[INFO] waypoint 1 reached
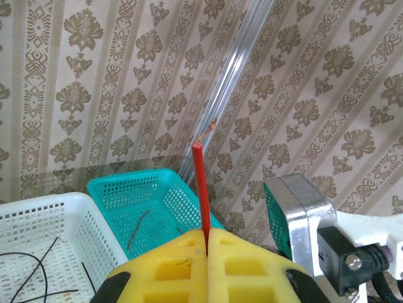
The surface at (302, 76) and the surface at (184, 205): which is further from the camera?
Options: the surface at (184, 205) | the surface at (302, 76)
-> the surface at (184, 205)
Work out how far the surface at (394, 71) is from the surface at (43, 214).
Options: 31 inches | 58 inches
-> 31 inches
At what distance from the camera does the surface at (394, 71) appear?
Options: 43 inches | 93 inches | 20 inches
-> 20 inches
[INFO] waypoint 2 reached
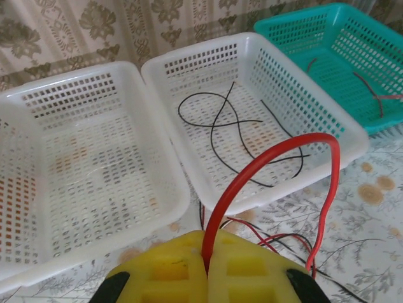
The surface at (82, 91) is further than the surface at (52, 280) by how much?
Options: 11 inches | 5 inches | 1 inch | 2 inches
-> 5 inches
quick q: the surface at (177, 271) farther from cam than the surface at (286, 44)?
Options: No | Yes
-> No
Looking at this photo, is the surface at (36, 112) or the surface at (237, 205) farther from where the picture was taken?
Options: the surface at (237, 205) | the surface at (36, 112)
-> the surface at (36, 112)
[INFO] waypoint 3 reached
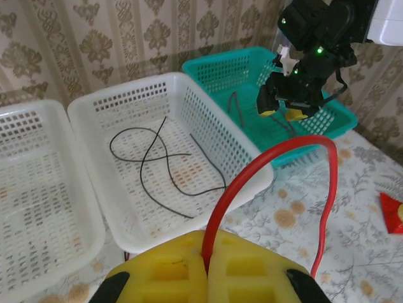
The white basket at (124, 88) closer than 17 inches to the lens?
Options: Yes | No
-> No
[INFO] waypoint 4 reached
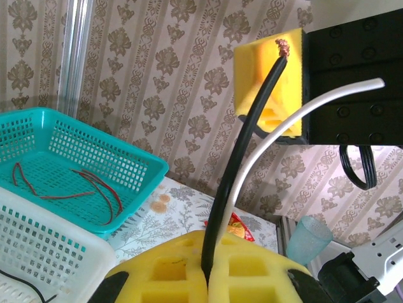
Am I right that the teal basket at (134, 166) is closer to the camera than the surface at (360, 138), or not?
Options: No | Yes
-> No
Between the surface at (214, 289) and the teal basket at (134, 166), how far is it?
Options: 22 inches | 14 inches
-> 22 inches
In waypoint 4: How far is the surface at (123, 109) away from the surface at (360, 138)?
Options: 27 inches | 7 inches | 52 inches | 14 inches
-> 27 inches
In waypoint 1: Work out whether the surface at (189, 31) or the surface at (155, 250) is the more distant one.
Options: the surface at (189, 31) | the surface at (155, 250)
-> the surface at (189, 31)
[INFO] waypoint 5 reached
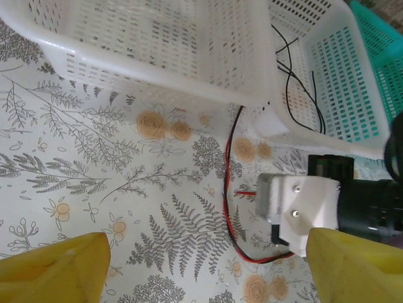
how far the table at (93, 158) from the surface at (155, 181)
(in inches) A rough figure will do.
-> 3 inches
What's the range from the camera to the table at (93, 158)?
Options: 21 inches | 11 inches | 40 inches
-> 11 inches
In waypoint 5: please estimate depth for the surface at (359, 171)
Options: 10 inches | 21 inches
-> 21 inches
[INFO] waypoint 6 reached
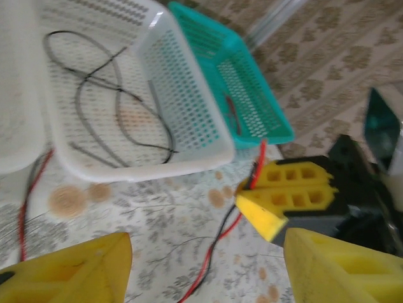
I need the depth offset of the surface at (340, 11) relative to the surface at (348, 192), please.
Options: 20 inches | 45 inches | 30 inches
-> 20 inches
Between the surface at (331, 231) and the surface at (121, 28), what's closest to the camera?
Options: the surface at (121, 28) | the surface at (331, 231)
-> the surface at (331, 231)
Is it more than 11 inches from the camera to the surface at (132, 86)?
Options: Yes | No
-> Yes
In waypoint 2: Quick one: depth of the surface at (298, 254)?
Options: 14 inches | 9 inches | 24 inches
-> 14 inches
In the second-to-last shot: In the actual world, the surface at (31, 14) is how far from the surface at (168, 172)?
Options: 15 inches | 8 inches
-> 8 inches
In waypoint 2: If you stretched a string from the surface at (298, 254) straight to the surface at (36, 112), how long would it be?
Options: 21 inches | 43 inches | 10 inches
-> 21 inches
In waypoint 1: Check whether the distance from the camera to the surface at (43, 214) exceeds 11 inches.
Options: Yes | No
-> Yes
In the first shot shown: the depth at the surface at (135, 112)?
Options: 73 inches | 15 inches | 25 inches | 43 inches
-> 25 inches
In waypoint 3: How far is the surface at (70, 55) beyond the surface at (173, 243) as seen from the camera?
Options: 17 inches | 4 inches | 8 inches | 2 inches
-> 17 inches
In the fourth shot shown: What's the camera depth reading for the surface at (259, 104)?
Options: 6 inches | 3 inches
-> 3 inches
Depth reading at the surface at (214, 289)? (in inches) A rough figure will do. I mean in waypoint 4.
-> 2 inches
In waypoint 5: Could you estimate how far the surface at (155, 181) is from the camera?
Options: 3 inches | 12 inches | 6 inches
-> 12 inches
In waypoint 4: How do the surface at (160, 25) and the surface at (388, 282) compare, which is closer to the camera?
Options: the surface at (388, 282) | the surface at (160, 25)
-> the surface at (388, 282)
